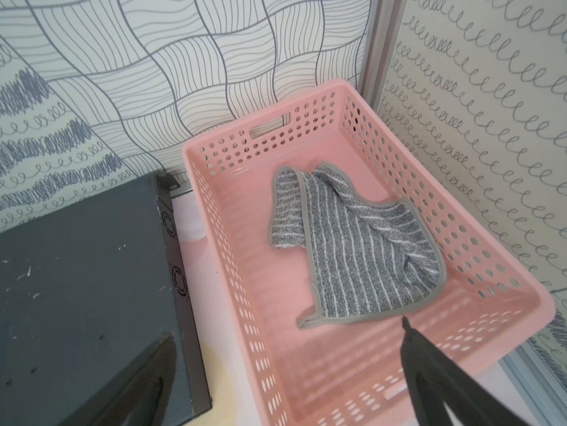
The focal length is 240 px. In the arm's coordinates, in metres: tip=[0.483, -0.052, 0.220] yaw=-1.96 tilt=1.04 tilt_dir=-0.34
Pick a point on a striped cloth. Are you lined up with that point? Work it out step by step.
Striped cloth: at (376, 263)
Going straight down, the gripper lands at: (302, 366)
Offset right in the image ≈ 0.095 m
Offset up in the image ≈ 0.101 m
Image right, in the arm's axes = (cos(yaw), sin(yaw)) = (cos(-1.96), sin(-1.96)) = (-0.379, -0.925)
Image up, in the arm's axes = (-sin(yaw), cos(yaw)) = (0.925, -0.379)
Move = offset right · image right + offset up · image up = 0.095 · (-0.379, -0.925) + 0.101 · (0.925, -0.379) = (0.057, -0.126) m
Goal = tip + move = (0.483, -0.052) + (0.057, -0.126) = (0.540, -0.178) m
Distance to move = √(0.057² + (-0.126)²) = 0.138 m
Lined up (within 0.02 m)? 0.138 ≥ 0.02, so no
